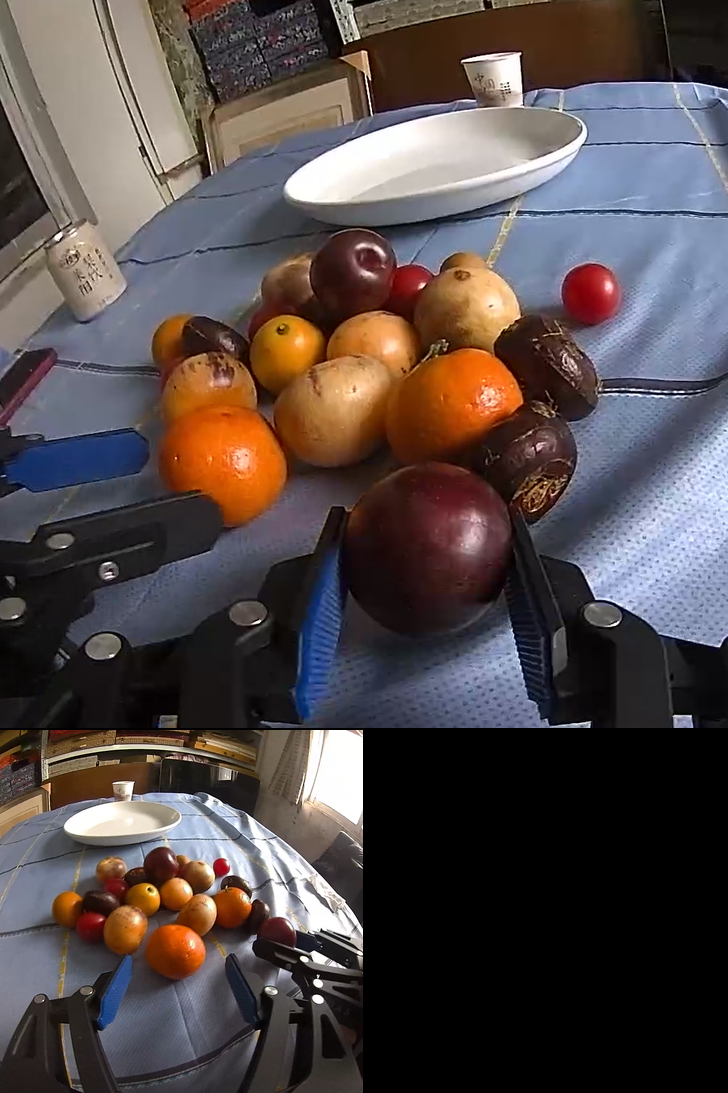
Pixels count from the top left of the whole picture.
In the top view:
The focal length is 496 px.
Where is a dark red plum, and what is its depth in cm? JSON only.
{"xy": [429, 545], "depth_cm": 9.5}
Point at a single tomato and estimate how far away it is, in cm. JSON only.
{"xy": [591, 293], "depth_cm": 20.5}
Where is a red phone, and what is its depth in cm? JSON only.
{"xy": [23, 375], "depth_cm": 34.4}
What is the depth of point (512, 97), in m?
0.51
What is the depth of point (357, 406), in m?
0.17
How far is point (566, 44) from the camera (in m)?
1.04
